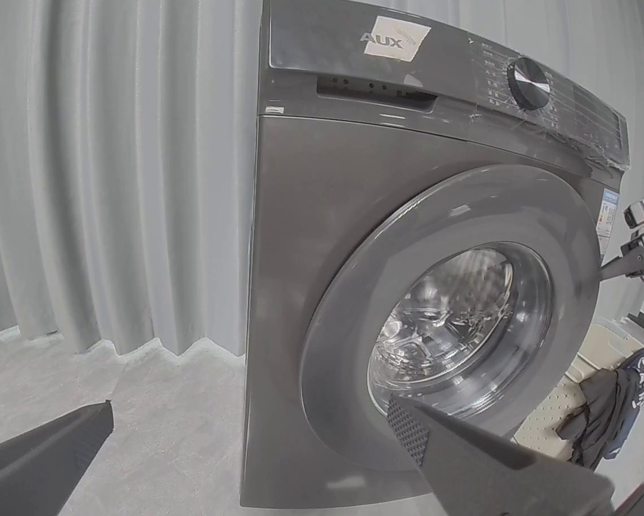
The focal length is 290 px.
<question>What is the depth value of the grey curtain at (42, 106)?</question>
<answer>49.8 cm</answer>
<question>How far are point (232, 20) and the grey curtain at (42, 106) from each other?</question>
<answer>56.9 cm</answer>
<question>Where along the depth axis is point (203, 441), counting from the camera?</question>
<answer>61.8 cm</answer>
